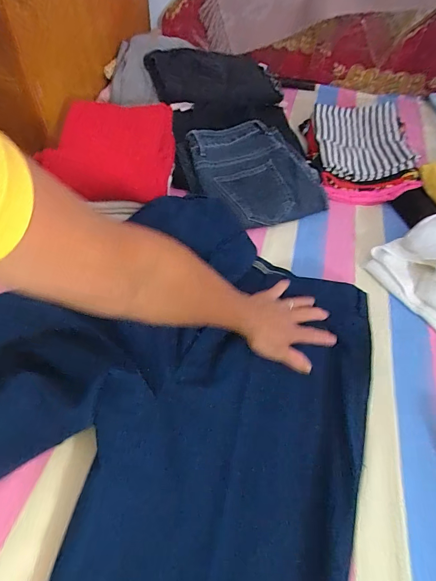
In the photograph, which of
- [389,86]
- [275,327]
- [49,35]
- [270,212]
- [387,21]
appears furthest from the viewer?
[389,86]

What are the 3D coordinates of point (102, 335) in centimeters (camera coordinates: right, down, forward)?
(-14.5, 5.7, 43.9)

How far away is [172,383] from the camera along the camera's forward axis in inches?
16.98

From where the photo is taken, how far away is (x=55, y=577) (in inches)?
13.01

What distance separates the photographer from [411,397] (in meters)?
0.464

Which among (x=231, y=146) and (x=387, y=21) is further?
(x=387, y=21)

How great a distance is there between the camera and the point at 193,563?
35.4 centimetres

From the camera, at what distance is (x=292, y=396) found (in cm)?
45.2

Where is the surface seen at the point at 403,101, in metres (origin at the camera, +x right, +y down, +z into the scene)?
(0.504, -0.513, 0.945)

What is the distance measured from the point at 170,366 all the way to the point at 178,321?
0.403 ft

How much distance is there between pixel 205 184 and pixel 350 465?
50.8 centimetres

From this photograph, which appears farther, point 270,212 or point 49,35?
point 49,35

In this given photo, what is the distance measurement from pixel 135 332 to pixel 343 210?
0.471m

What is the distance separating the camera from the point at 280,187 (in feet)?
2.196

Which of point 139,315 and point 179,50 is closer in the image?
point 139,315

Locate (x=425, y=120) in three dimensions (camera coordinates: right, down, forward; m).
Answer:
(0.519, -0.426, 0.872)

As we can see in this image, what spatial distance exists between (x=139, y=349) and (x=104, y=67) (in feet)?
2.359

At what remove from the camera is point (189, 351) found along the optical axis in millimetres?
457

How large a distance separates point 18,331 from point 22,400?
0.098 meters

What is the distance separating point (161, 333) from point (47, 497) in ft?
0.695

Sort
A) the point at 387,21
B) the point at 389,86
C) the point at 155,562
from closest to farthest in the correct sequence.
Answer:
the point at 155,562 → the point at 387,21 → the point at 389,86

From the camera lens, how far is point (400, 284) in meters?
0.557

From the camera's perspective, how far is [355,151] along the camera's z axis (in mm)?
728
